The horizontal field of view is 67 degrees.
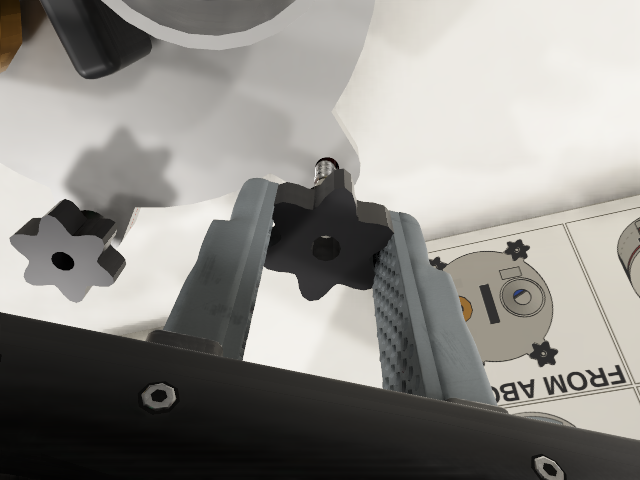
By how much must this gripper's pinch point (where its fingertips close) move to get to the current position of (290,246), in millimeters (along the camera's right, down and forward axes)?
(-11, 7, -13)

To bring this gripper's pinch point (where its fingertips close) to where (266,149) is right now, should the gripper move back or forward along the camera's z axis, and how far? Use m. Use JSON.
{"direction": "forward", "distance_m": 0.032}

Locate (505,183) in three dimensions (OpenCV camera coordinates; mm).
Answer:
(101, -31, 264)

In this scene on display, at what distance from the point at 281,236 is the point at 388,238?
0.030 meters

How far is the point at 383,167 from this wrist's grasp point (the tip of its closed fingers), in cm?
11.8

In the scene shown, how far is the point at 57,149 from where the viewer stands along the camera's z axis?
18.7 cm

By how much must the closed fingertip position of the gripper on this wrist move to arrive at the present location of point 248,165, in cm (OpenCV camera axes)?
(-3.0, -2.4, 3.5)

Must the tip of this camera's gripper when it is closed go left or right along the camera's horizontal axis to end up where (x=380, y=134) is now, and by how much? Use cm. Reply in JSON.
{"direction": "right", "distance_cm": 2.9}

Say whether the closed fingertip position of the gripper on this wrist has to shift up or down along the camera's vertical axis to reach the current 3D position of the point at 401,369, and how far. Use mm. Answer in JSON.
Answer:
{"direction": "down", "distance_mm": 32}

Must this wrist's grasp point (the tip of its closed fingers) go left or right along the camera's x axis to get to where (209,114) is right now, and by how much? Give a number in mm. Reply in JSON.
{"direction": "left", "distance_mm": 43}

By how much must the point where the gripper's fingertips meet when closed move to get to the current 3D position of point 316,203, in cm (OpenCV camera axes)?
(-0.3, -0.5, -1.8)

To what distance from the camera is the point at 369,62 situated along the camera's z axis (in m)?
0.233

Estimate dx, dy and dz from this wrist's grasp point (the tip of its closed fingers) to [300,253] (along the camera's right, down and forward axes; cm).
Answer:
(-0.8, 0.9, -1.2)

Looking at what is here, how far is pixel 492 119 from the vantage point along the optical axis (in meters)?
0.246

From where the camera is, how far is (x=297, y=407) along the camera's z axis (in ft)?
0.201

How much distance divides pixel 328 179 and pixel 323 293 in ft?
0.115

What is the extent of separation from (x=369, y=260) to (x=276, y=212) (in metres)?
0.031

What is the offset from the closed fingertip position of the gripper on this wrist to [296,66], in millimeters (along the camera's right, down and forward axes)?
(-10, -55, 16)

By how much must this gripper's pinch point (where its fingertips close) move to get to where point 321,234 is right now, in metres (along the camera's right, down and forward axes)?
(-0.002, 0.004, -0.016)

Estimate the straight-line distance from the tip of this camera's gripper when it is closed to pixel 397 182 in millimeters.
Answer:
122
